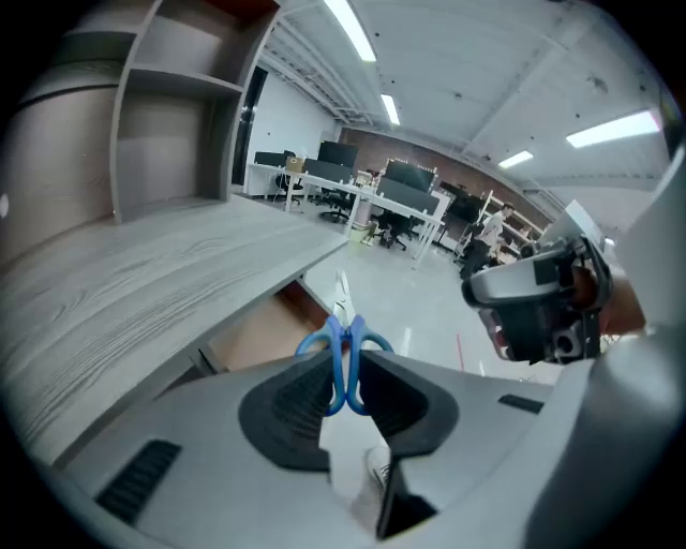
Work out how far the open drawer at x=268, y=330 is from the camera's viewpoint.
I'd say 0.22 m.

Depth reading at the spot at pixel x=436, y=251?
I'd say 3.65 m.

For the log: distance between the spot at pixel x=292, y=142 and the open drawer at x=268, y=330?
I get 4.30 m.

